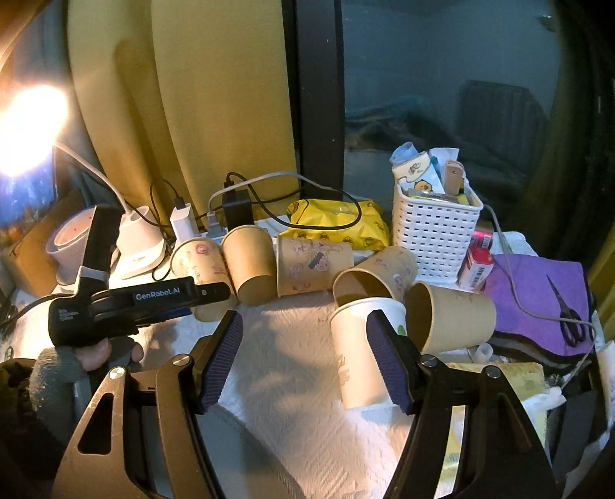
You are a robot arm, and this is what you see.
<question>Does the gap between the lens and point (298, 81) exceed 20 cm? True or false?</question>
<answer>True.</answer>
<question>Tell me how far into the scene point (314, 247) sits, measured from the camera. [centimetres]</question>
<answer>25.8 cm.</answer>
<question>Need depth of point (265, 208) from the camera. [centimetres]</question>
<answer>33.9 cm.</answer>
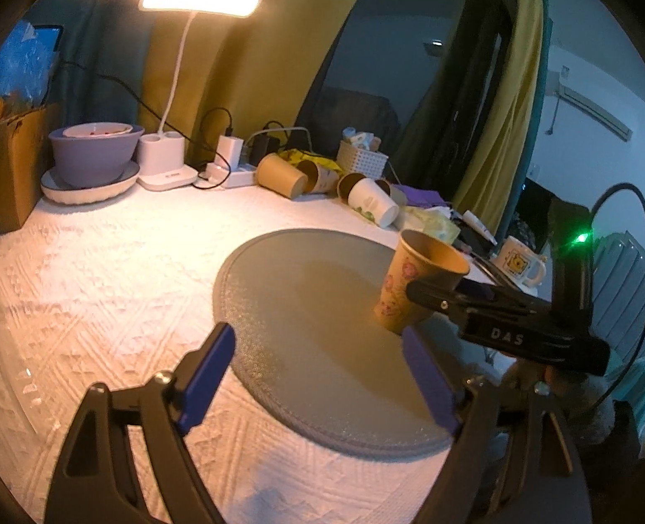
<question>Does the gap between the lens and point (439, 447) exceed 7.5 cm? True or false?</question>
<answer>True.</answer>
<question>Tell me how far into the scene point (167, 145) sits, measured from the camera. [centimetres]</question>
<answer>33.5 cm.</answer>
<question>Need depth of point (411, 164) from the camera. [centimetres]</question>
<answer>120.4 cm.</answer>
